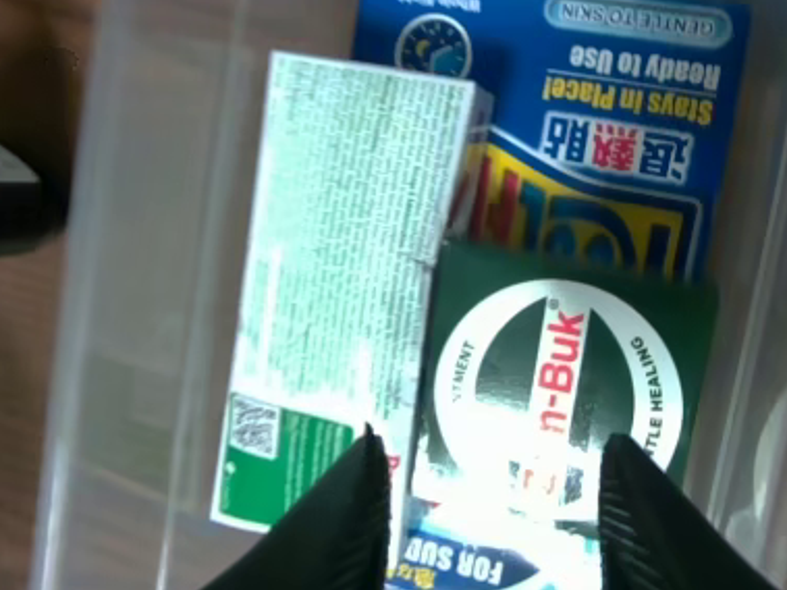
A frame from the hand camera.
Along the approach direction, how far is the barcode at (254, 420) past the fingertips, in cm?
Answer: 5.5
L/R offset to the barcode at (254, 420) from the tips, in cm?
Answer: left: 5.7
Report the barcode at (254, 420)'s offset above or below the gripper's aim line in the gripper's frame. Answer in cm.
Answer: down: 3.4
